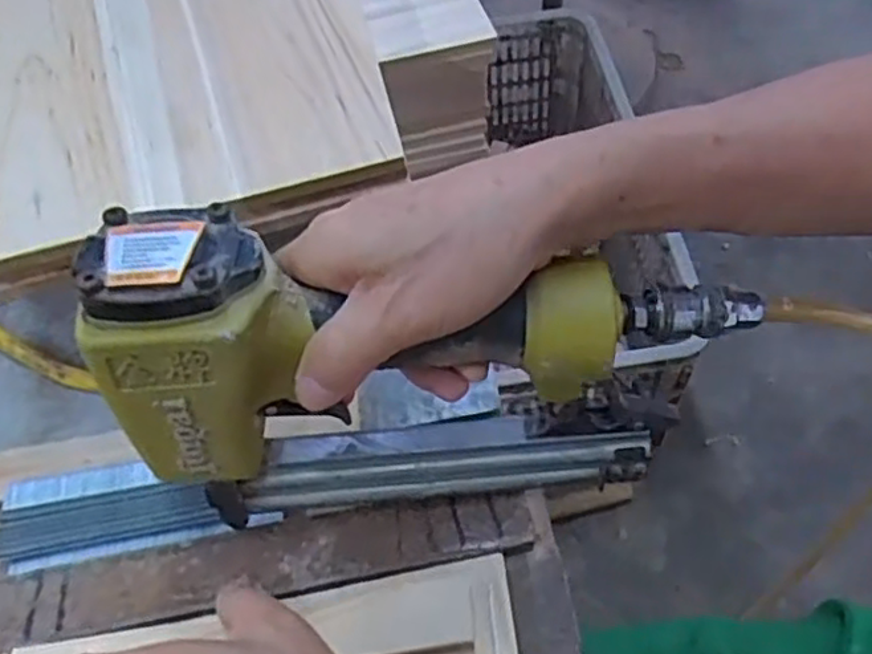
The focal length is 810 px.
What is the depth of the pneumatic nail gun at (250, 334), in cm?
33.7
